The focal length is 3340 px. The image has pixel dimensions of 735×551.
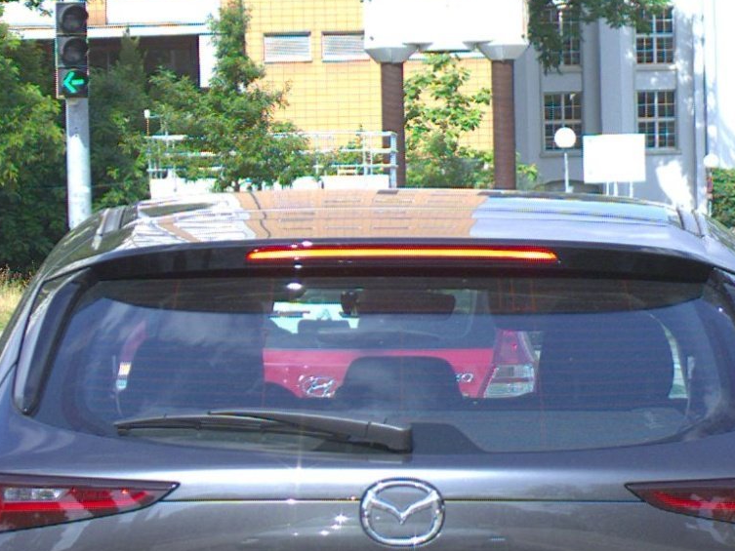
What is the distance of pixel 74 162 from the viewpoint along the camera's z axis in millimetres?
73752

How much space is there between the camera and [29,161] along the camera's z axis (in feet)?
222

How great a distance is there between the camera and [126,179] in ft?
244

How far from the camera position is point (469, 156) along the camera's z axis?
256ft

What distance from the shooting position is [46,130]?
222 ft

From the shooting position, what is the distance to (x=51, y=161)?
2708 inches

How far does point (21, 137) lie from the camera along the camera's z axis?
6791 cm

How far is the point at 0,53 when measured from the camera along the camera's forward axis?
66.8m
